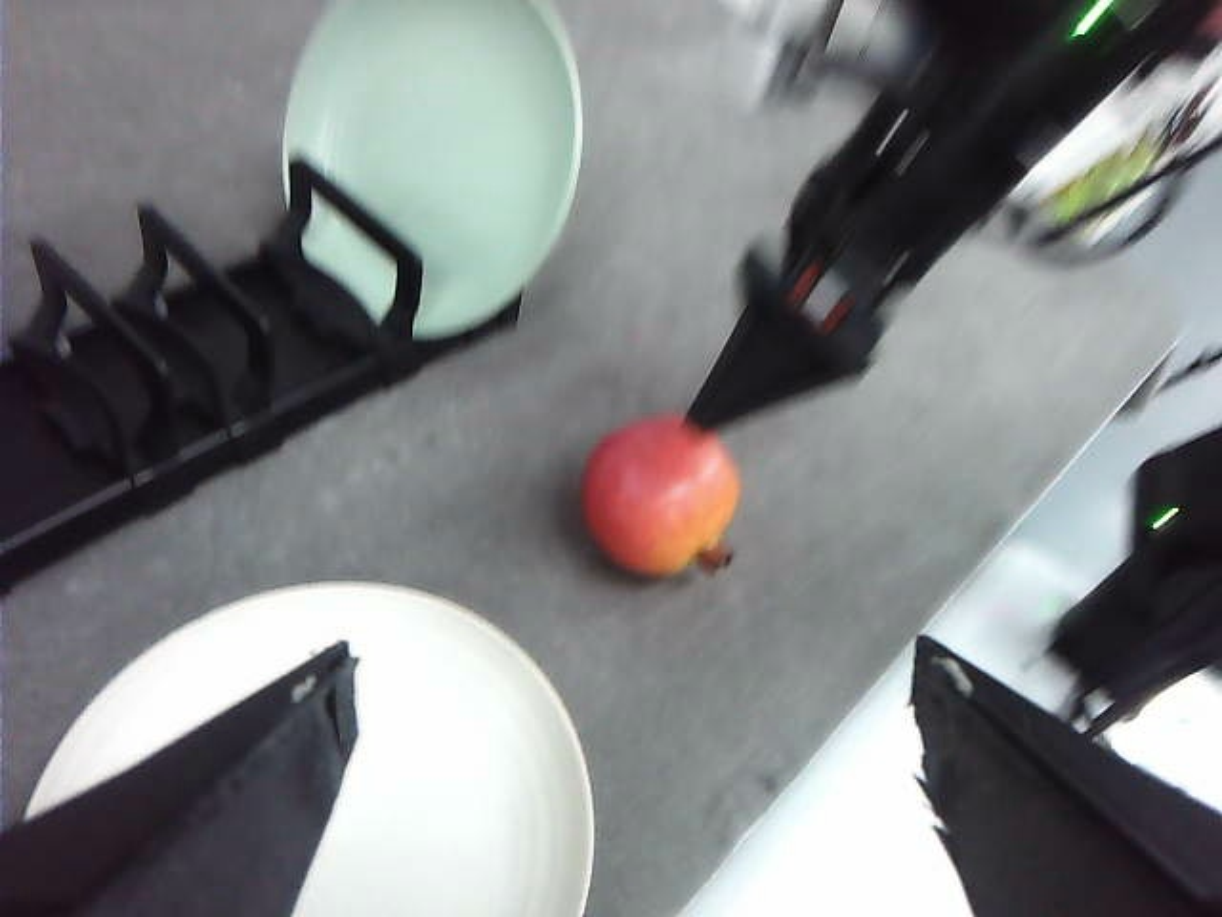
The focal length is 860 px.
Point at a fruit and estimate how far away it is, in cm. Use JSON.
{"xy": [659, 486], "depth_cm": 41.8}
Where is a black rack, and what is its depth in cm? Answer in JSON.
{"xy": [172, 415], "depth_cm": 39.6}
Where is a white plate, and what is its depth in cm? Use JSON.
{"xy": [464, 810], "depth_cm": 36.4}
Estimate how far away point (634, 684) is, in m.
0.42
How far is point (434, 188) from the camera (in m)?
0.51
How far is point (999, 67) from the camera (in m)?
0.30
